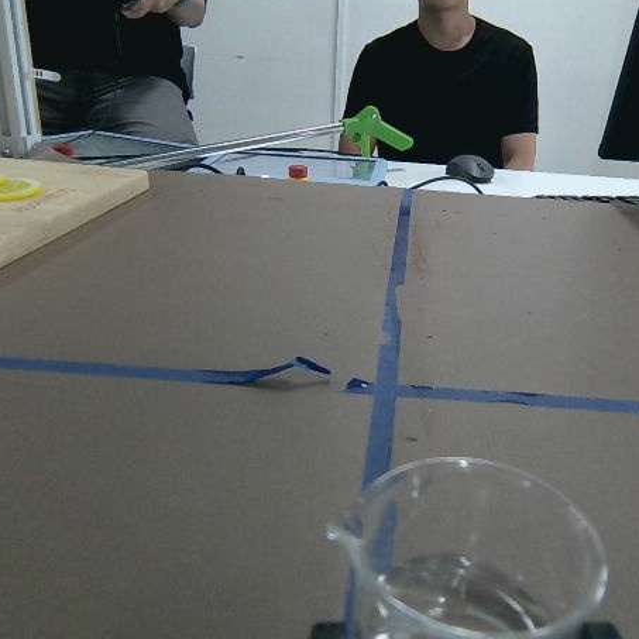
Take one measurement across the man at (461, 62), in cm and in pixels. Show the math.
True size: about 43.8 cm
Opposite edges: (360, 56), (535, 68)
Size in pixels = sqrt((535 - 360)^2 + (68 - 56)^2) = 175 px
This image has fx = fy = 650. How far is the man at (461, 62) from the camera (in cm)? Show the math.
Distance = focal length * true size / size in pixels = 650 * 43.8 / 175 = 162.7 cm
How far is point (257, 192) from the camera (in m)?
0.61
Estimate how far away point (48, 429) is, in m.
0.25
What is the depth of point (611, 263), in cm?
49.4
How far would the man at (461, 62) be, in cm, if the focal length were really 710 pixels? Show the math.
Distance = focal length * true size / size in pixels = 710 * 43.8 / 175 = 177.7 cm
